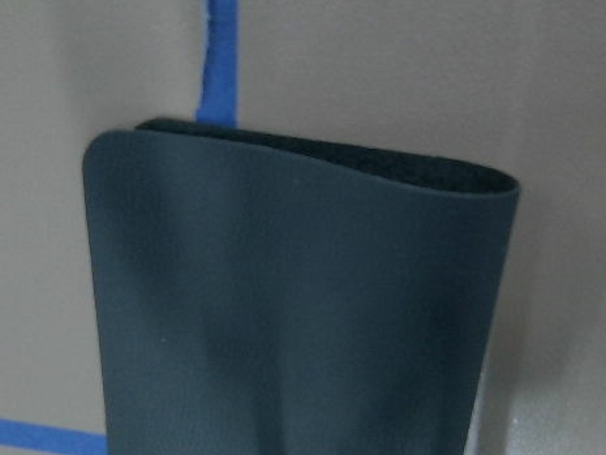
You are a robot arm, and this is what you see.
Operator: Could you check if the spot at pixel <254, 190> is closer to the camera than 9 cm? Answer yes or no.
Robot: No
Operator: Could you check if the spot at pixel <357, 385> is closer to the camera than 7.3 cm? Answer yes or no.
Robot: No
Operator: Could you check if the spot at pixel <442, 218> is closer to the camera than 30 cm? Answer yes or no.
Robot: Yes
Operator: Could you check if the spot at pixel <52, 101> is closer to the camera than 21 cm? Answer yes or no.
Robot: Yes
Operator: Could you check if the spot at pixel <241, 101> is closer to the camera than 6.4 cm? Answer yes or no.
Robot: No
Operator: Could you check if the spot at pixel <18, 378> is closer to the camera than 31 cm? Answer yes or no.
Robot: Yes
